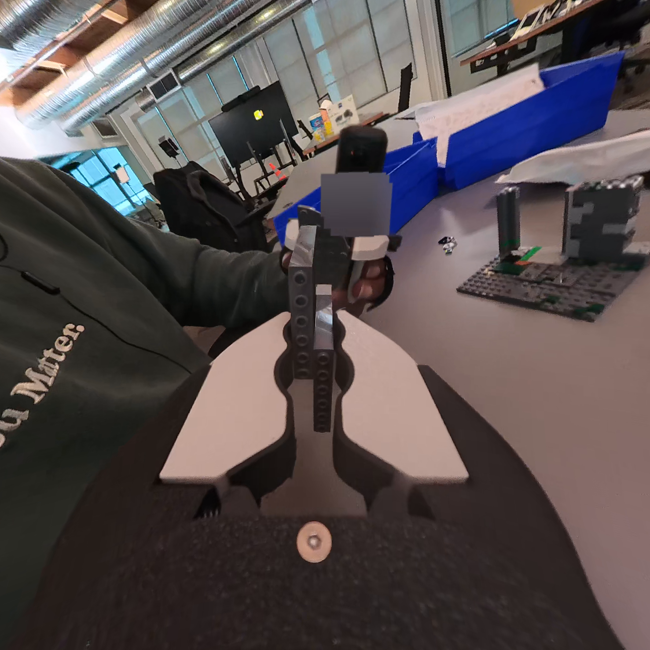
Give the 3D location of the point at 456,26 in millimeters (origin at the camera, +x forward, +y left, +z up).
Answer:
(5028, -2088, 4809)

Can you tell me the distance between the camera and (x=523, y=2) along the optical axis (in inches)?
96.22

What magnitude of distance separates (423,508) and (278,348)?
62 mm

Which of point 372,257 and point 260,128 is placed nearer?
point 372,257

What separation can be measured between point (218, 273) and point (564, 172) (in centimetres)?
49.9

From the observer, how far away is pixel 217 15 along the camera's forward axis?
4.273m

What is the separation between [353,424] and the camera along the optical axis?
0.075m

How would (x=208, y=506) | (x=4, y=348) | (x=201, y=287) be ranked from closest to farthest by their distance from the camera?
(x=208, y=506), (x=4, y=348), (x=201, y=287)

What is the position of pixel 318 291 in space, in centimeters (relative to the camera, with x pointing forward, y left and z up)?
(12.9, 0.4, 1.4)

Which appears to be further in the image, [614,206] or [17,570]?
[614,206]

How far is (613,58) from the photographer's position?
51.5 centimetres

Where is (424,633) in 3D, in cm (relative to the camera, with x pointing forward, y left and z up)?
(3.9, -1.3, -4.2)

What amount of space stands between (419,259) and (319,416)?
0.373 metres

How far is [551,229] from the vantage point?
0.382 meters

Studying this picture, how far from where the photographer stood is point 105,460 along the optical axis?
0.195 meters

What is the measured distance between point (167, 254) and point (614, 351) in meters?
0.489

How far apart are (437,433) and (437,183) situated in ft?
2.212

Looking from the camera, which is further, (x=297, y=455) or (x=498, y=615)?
(x=297, y=455)

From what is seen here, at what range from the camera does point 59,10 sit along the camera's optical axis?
2691 millimetres

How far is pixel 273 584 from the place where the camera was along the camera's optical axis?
43 mm

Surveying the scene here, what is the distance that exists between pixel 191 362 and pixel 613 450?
0.357m

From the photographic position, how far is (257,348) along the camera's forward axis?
0.101 metres

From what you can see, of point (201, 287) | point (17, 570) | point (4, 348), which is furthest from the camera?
point (201, 287)
